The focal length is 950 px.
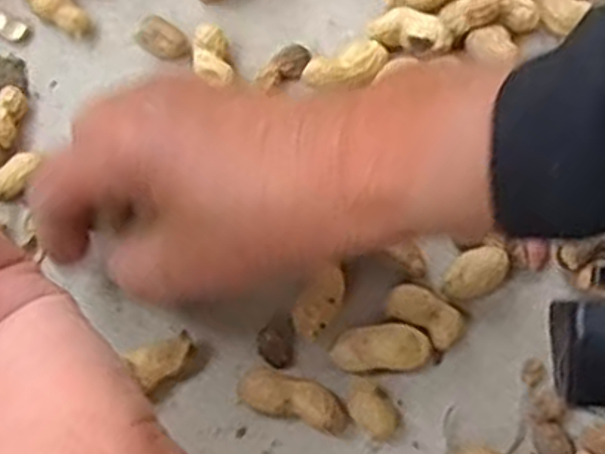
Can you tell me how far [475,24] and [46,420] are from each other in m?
0.263

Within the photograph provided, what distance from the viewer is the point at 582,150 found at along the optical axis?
0.769 feet

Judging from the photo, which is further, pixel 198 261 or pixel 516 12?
pixel 516 12

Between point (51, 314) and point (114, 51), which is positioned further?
point (114, 51)

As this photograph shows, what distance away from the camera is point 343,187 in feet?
0.833

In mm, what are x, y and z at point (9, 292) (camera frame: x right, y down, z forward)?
(-60, 13, 189)

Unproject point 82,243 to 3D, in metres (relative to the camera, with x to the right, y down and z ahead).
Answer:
(-0.074, 0.005, 0.315)

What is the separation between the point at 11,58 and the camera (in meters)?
0.370

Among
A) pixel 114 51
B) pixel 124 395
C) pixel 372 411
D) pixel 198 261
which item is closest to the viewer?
pixel 124 395

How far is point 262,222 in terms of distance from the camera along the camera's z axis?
26.2cm

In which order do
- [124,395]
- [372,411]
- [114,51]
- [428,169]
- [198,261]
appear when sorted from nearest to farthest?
1. [124,395]
2. [428,169]
3. [198,261]
4. [372,411]
5. [114,51]

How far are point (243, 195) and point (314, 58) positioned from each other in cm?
12.2

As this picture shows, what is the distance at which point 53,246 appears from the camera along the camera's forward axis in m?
0.313

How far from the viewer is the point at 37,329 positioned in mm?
177

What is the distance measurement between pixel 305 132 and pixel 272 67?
4.67 inches

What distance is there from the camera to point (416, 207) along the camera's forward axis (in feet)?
0.818

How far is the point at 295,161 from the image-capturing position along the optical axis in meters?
0.258

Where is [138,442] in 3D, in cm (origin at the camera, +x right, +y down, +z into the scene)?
(-2.8, 3.7, 16.2)

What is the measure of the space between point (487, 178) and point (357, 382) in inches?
4.88

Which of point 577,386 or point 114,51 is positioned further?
point 114,51

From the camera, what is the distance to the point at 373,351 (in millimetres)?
333

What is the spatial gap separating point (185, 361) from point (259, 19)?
5.60 inches

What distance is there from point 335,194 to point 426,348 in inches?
4.08
